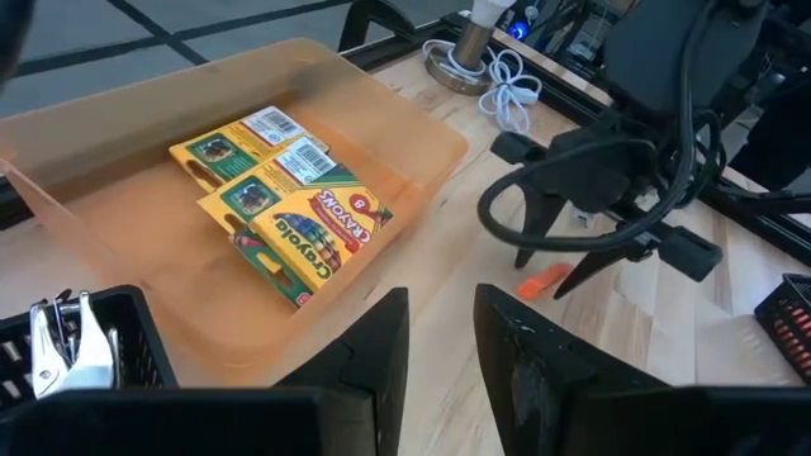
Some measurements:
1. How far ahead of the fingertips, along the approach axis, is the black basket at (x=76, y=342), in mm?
about 43 mm
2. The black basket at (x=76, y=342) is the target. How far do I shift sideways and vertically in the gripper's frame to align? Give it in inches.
5.7 in to the left, 1.7 in down
